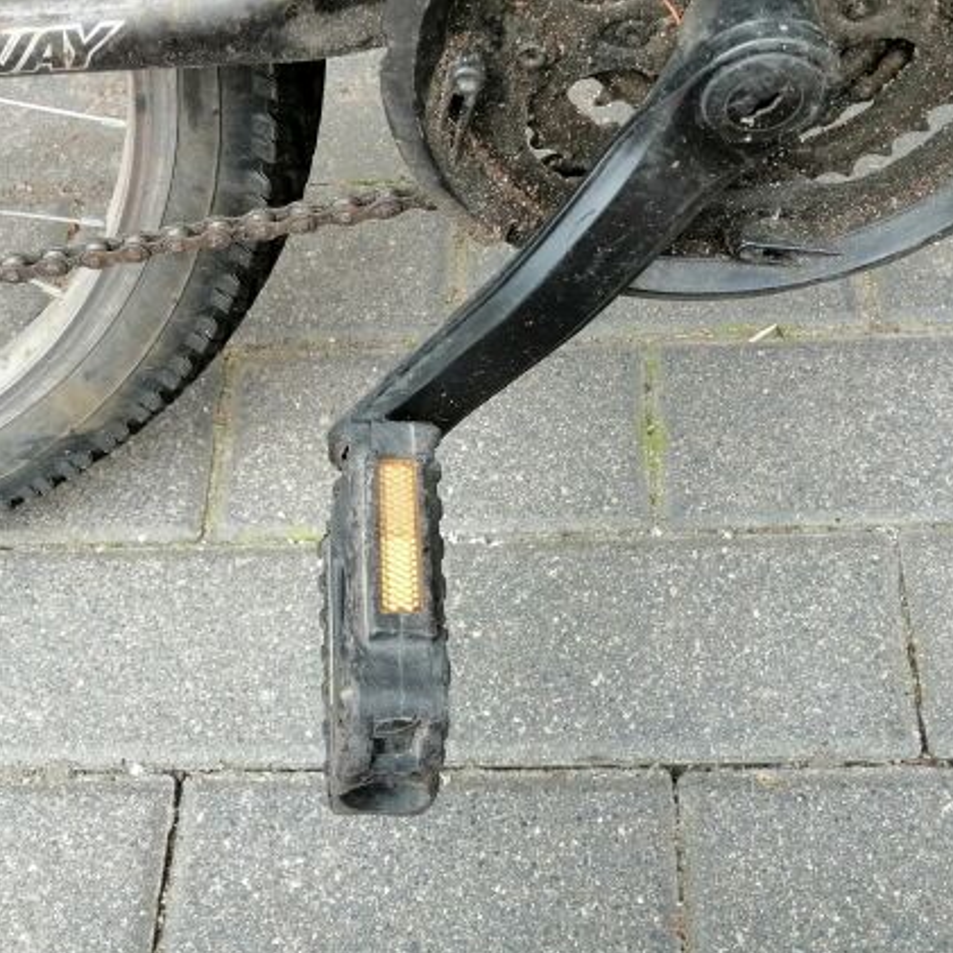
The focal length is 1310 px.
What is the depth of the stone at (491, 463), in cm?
63.1
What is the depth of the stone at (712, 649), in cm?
57.4
